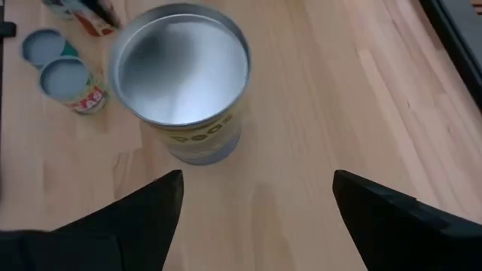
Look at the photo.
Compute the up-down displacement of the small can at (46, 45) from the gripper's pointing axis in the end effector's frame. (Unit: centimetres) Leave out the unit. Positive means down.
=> -5.8
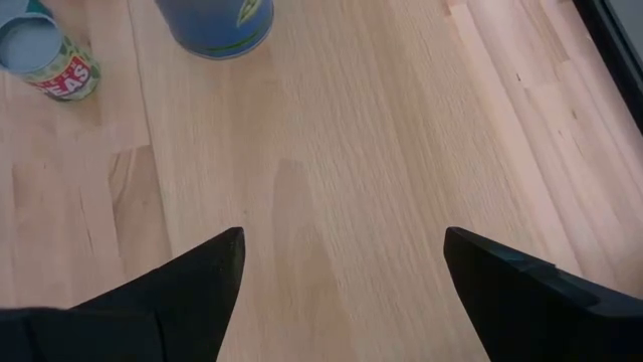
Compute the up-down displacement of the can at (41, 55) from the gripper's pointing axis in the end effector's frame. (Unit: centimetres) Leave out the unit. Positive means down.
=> -6.2
